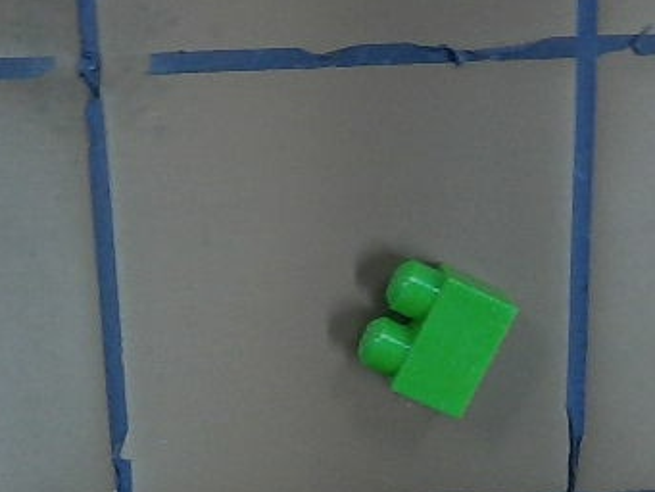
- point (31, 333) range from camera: 46.0 centimeters
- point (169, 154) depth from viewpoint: 43.9 centimeters
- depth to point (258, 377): 46.3 centimeters
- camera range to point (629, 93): 43.0 centimeters
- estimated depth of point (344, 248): 44.8 centimeters
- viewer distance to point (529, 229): 44.5 centimeters
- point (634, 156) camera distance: 43.7 centimeters
